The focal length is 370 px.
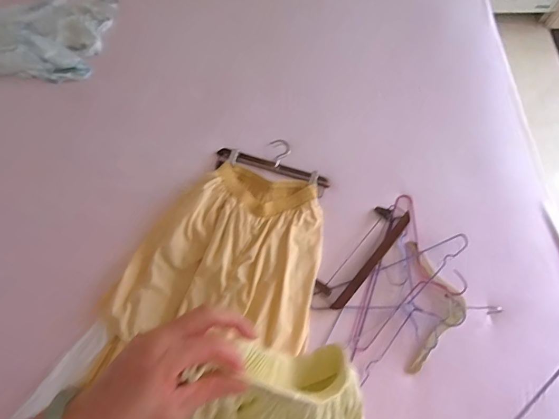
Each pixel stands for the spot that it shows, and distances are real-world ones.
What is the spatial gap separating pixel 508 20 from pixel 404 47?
102.9cm

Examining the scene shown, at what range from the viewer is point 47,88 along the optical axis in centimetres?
130.7

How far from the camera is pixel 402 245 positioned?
35.72 inches

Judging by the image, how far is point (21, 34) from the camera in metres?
1.196

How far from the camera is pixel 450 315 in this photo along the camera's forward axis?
82.5 cm

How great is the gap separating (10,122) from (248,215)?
3.159 feet

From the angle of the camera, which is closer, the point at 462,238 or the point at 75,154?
the point at 462,238

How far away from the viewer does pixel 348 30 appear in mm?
1238

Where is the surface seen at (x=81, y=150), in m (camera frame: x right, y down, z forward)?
(-0.759, -0.226, 1.460)

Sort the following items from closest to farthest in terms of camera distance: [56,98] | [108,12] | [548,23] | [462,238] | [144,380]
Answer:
[144,380] < [462,238] < [108,12] < [56,98] < [548,23]

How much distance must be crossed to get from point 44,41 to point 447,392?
150.5 cm

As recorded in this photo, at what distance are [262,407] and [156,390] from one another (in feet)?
0.471

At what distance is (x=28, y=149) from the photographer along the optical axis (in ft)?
4.504

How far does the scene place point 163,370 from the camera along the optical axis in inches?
10.48

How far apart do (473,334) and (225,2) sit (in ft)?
4.258

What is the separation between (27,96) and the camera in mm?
1279

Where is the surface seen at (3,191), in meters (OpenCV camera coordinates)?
(-0.980, -0.062, 1.360)

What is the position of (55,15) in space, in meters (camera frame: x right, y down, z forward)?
(-0.731, -0.635, 1.244)

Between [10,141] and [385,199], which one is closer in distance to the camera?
[385,199]

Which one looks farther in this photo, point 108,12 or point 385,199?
point 108,12

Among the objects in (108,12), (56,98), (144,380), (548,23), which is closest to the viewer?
(144,380)

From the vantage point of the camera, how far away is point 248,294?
842 millimetres

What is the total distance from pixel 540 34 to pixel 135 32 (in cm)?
181.1
